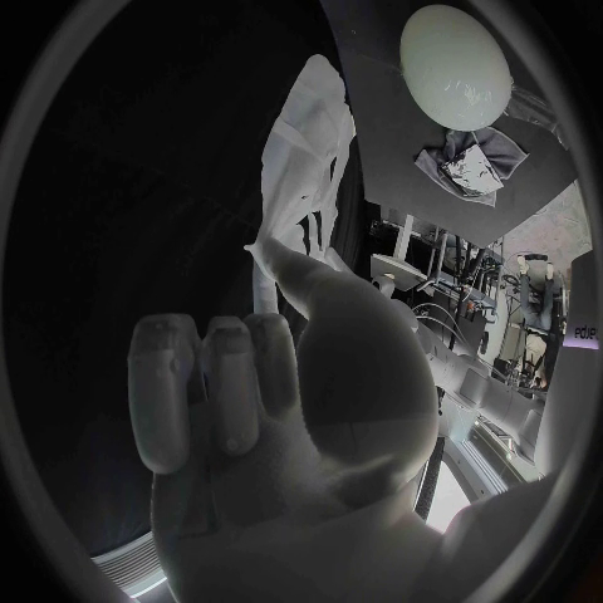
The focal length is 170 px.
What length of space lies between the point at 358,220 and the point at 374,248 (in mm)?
862

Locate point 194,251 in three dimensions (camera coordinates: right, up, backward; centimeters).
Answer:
(-28.1, 10.7, -40.3)

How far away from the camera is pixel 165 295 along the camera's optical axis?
362 millimetres

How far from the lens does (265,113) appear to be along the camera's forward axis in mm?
414

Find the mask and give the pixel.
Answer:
[308, 143]

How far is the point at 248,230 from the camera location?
21.81 inches

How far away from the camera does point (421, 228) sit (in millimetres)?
1882

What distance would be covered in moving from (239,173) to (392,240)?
270.9 centimetres

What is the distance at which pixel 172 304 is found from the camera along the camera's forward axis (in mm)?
389

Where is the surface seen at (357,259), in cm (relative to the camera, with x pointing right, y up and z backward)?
(97.1, 53.6, -259.1)

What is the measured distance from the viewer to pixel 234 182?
0.436 metres

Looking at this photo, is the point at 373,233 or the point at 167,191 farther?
the point at 373,233

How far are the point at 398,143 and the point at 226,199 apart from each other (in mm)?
516

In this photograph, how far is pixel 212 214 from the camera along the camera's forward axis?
16.32 inches

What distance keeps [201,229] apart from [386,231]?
2687mm

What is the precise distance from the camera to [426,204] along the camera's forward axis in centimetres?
49.4

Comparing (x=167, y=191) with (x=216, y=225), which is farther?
(x=216, y=225)

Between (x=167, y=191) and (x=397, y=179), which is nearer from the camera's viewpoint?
(x=167, y=191)
